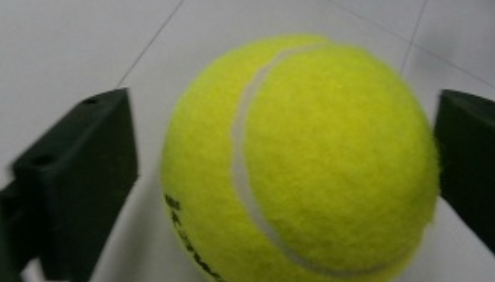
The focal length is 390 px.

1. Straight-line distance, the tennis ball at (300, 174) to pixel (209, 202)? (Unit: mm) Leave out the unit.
17
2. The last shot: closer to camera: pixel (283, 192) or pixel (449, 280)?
pixel (283, 192)
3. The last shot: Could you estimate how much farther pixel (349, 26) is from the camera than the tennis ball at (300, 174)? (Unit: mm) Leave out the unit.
105
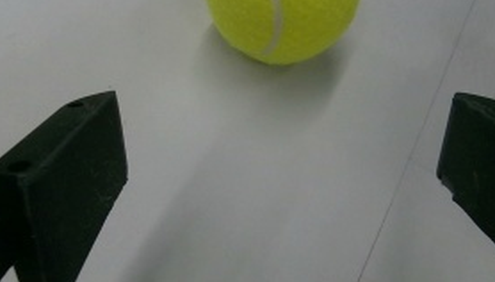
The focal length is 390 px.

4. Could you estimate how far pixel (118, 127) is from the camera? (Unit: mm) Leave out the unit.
100
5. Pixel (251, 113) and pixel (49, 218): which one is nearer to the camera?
pixel (49, 218)
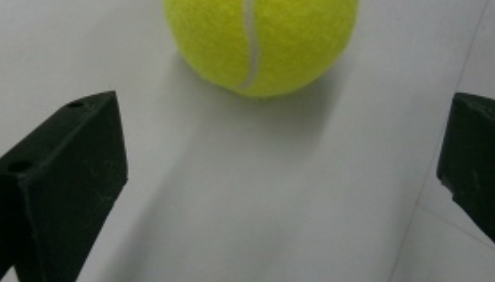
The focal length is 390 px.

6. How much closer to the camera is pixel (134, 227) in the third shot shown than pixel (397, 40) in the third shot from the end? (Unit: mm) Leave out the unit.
43
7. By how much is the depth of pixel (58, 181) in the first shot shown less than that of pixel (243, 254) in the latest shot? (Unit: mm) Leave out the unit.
62
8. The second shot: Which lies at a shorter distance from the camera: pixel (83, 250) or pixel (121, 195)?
pixel (83, 250)
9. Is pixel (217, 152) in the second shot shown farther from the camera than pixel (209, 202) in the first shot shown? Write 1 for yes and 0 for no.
1
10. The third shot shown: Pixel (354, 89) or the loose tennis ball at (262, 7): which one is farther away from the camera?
pixel (354, 89)
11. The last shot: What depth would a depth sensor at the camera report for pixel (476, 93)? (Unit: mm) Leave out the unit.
178
